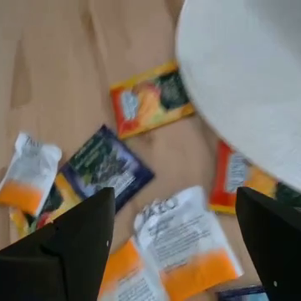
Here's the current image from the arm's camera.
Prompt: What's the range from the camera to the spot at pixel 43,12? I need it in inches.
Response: Around 14.7 inches.

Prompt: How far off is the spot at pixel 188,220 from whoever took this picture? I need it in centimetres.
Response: Around 22.3 centimetres.

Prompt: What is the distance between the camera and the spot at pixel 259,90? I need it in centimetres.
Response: Around 24.5 centimetres.

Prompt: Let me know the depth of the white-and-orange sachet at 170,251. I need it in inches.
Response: Around 8.6 inches.

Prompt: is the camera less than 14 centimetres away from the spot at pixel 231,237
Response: No.

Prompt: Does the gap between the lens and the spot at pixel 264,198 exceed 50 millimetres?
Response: Yes.

